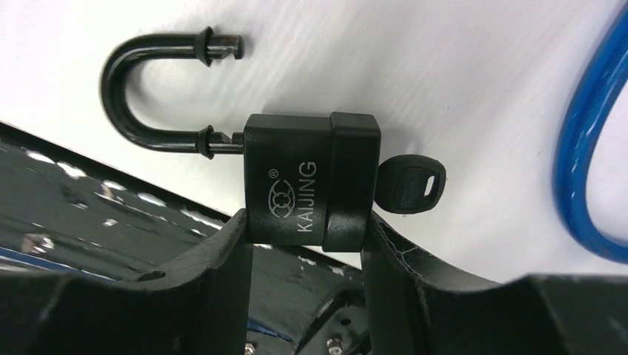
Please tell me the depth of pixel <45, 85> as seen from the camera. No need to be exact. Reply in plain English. The camera's distance to pixel <45, 85> comes out to 5 in.
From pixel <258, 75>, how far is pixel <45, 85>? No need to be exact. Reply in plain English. Going straight from pixel <258, 75> to pixel <45, 85> covers 3 in.
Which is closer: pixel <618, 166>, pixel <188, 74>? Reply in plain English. Comparing pixel <618, 166> and pixel <188, 74>, the smaller distance from the camera belongs to pixel <188, 74>.
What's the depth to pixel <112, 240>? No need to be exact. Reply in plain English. Pixel <112, 240> has a depth from the camera of 6 in.
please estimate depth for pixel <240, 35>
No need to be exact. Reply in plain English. In this image, the depth of pixel <240, 35> is roughly 5 in.
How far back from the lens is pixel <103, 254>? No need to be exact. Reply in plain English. Pixel <103, 254> has a depth from the camera of 6 in.
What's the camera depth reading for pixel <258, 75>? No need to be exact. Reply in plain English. The camera's distance to pixel <258, 75> comes out to 5 in.
